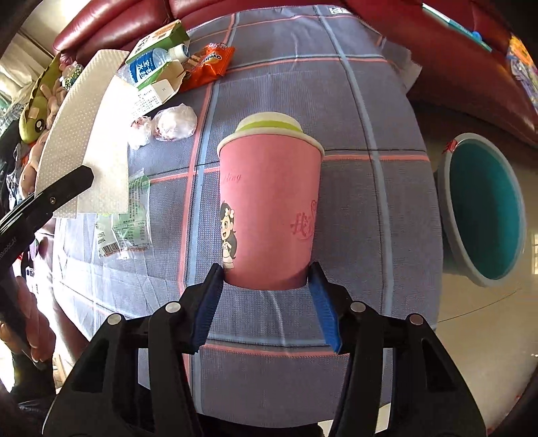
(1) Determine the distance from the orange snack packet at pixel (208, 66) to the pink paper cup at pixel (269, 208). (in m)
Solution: ~0.217 m.
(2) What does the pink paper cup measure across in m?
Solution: ~0.056 m.
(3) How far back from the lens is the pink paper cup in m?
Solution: ~0.105 m.
